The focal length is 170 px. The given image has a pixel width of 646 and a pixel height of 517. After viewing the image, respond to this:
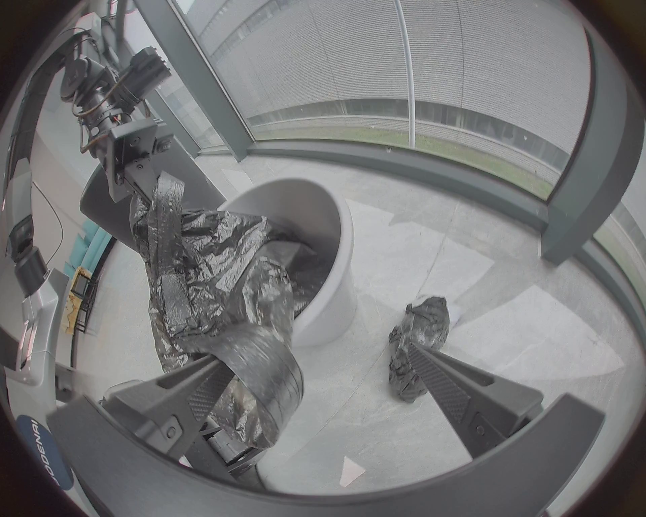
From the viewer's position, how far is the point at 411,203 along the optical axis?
0.415 metres

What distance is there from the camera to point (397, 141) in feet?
1.531

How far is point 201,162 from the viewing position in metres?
1.380

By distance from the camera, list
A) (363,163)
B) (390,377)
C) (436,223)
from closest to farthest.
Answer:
1. (390,377)
2. (436,223)
3. (363,163)

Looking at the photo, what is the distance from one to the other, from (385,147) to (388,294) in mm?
468

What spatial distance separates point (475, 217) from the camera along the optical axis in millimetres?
336

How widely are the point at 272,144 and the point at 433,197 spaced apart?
833 millimetres

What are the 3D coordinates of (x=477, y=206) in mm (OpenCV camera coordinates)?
(404, -136, 345)

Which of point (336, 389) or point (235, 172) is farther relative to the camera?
point (235, 172)

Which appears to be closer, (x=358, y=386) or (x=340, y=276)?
(x=340, y=276)

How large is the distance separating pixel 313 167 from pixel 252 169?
38.2 centimetres

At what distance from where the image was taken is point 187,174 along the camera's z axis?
38.7cm

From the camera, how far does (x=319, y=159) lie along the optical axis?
64.4cm

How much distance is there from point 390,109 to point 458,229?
0.391 m

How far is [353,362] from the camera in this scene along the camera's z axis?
29.3 cm

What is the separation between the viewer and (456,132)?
0.323 metres

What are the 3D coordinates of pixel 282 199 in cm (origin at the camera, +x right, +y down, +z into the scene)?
(-5.9, -8.7, 24.6)

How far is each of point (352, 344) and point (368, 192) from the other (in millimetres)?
405

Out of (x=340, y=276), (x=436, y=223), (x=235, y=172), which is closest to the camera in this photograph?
(x=340, y=276)

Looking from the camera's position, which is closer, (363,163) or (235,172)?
(363,163)

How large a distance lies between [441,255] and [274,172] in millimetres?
710

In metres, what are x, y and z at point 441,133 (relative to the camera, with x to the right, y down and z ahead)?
(0.330, -0.347, 0.355)

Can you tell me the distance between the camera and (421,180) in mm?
431
